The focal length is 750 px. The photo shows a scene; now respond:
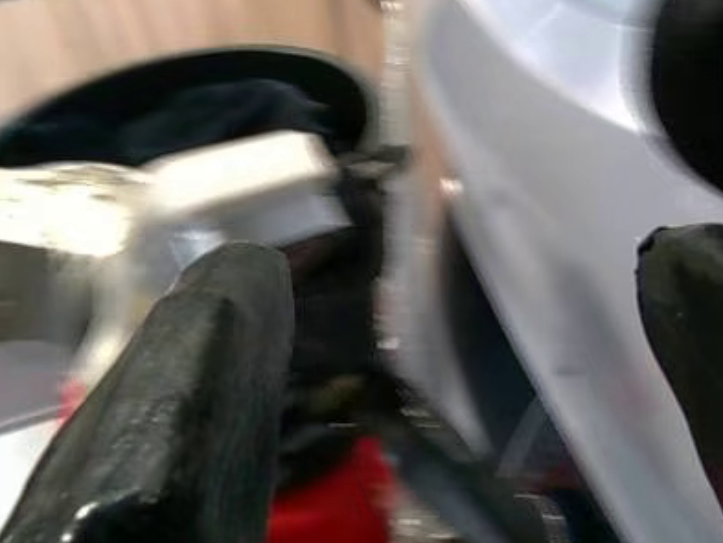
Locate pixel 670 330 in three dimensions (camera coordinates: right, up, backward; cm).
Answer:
(3.9, -0.7, -9.1)

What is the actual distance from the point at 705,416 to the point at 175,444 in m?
0.06

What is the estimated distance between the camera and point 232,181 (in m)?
0.18

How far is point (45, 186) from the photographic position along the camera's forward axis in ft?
0.81

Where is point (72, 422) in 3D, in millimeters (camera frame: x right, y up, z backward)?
(-24, -13, -65)

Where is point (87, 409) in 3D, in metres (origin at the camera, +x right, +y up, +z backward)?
(-0.023, -0.012, -0.065)

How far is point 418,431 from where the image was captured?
21.4cm

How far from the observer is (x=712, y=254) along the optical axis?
0.08 meters

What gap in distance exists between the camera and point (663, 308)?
0.303 ft

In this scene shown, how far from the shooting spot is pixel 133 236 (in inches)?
8.43

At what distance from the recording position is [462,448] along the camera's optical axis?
21.2cm

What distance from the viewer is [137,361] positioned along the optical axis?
0.221ft

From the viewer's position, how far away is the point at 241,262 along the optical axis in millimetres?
87
